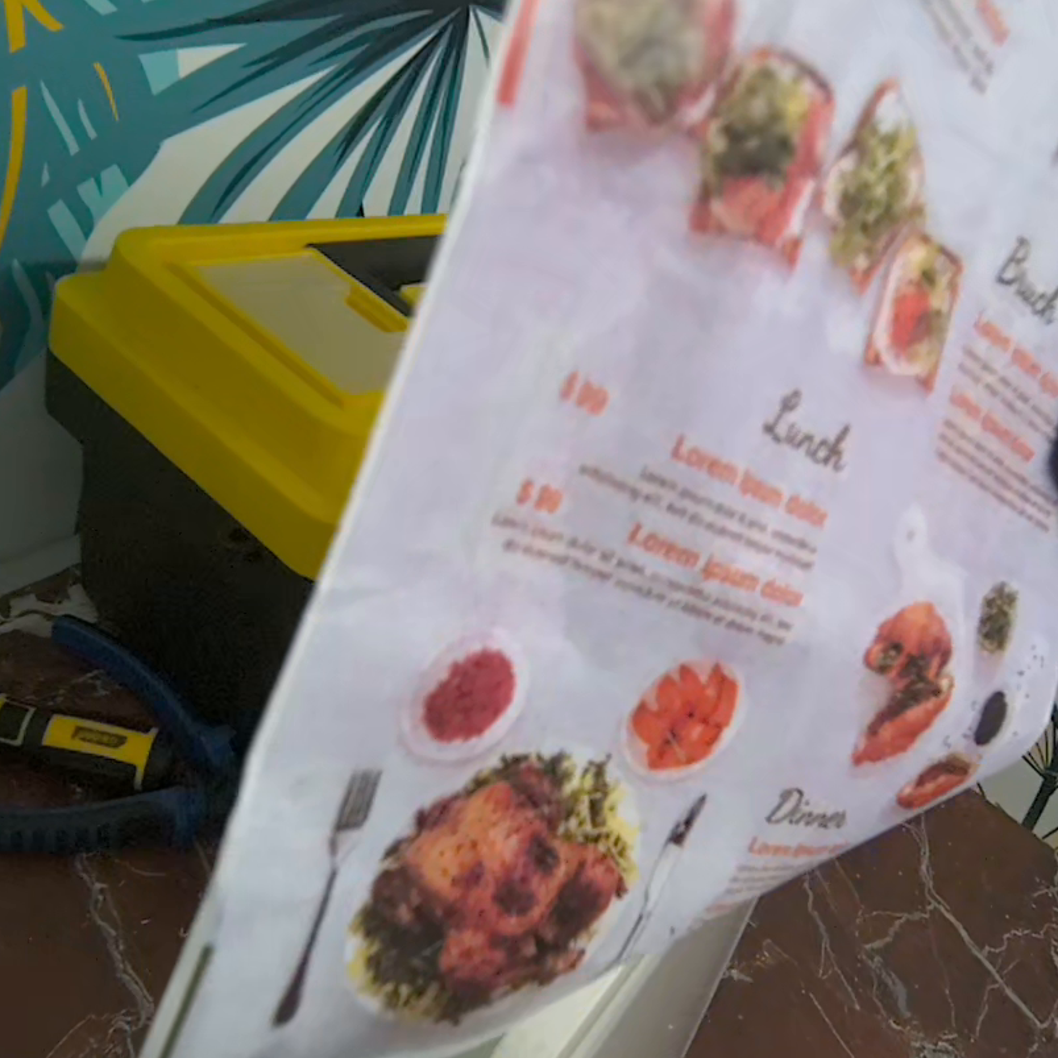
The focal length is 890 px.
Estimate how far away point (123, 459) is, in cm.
36.4
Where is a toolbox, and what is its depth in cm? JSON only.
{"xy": [231, 334], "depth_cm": 33.3}
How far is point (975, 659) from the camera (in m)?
0.15
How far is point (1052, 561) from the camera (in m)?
0.16
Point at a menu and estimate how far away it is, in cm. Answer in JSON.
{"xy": [890, 75], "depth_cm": 9.4}
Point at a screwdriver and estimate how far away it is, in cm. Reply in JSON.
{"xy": [125, 756], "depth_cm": 37.2}
